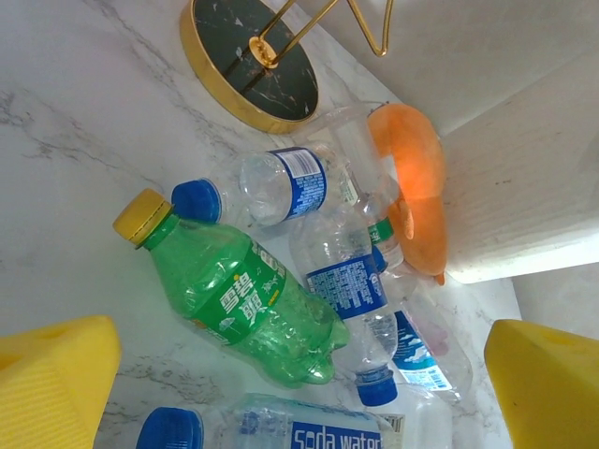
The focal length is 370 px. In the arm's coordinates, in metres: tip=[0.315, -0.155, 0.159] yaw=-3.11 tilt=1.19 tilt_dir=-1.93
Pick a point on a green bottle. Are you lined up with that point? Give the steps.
Green bottle: at (223, 282)
Where the gripper would land if lowered vertically: (105, 378)
Gap right in the image ≈ 0.032 m
Gap up in the image ≈ 0.048 m
Image right, in the arm's axes = (cos(yaw), sin(yaw)) = (cos(-3.11), sin(-3.11)) = (-1.000, -0.032)
Image up, in the arm's axes = (-sin(yaw), cos(yaw)) = (0.032, -1.000)
Move = gap right · image right + gap up · image up = 0.032 · (-1.000, -0.032) + 0.048 · (0.032, -1.000) = (-0.030, -0.049) m
Target = tip + move = (0.315, -0.155) + (-0.030, -0.049) = (0.285, -0.204) m
Length of the move = √((-0.030)² + (-0.049)²) = 0.057 m
Lined up (within 0.02 m)? 0.057 ≥ 0.02, so no
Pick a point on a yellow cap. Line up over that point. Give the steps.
Yellow cap: at (148, 210)
Where the gripper would land if lowered vertically: (105, 378)
Gap right in the image ≈ -0.014 m (measured parallel to the ground, though from here the point appears right of the landing spot)
Gap up in the image ≈ 0.077 m
Image right, in the arm's axes = (cos(yaw), sin(yaw)) = (cos(-3.11), sin(-3.11)) = (-1.000, -0.032)
Image up, in the arm's axes = (-sin(yaw), cos(yaw)) = (0.032, -1.000)
Move = gap right · image right + gap up · image up = -0.014 · (-1.000, -0.032) + 0.077 · (0.032, -1.000) = (0.016, -0.077) m
Target = tip + move = (0.315, -0.155) + (0.016, -0.077) = (0.331, -0.232) m
Length of the move = √(0.016² + (-0.077)²) = 0.079 m
Lined up already (within 0.02 m)? 0.079 ≥ 0.02, so no
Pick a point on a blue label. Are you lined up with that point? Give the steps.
Blue label: at (348, 284)
Where the gripper would land if lowered vertically: (105, 378)
Gap right in the image ≈ 0.139 m
Gap up in the image ≈ 0.076 m
Image right, in the arm's axes = (cos(yaw), sin(yaw)) = (cos(-3.11), sin(-3.11)) = (-1.000, -0.032)
Image up, in the arm's axes = (-sin(yaw), cos(yaw)) = (0.032, -1.000)
Move = gap right · image right + gap up · image up = 0.139 · (-1.000, -0.032) + 0.076 · (0.032, -1.000) = (-0.137, -0.080) m
Target = tip + move = (0.315, -0.155) + (-0.137, -0.080) = (0.178, -0.235) m
Length of the move = √((-0.137)² + (-0.080)²) = 0.159 m
Lined up (within 0.02 m)? 0.159 ≥ 0.02, so no
